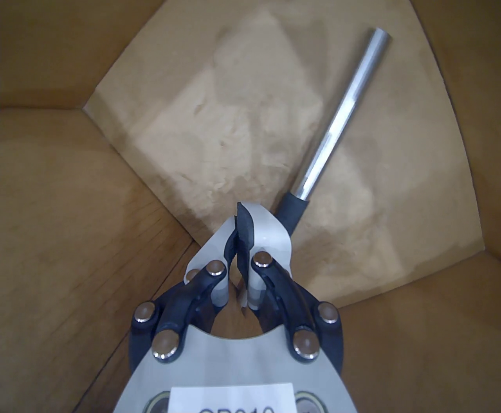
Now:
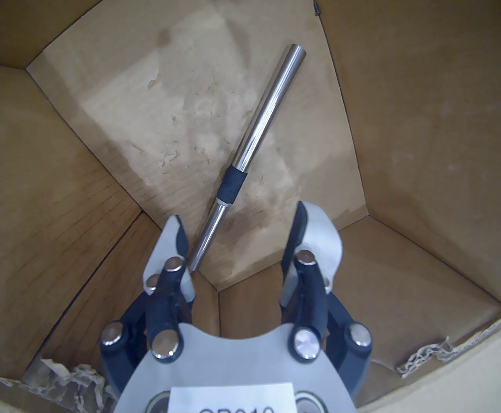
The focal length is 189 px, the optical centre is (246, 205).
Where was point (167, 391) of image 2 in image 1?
on the gripper
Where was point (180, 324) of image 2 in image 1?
on the gripper
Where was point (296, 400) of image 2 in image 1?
on the gripper
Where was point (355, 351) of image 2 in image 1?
on the gripper
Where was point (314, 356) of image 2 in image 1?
on the gripper
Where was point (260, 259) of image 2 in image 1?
hidden
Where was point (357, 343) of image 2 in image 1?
on the gripper
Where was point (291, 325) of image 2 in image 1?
on the gripper
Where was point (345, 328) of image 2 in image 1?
on the gripper
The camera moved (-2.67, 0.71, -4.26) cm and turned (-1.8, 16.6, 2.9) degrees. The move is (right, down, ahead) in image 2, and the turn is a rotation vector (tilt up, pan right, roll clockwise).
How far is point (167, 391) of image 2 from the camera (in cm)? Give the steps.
In image 1: it moves with the camera, so can't triangulate
Depth by eye ≈ 4.9 cm
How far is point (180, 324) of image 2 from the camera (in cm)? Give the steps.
In image 1: it moves with the camera, so can't triangulate
Depth by eye ≈ 6.3 cm
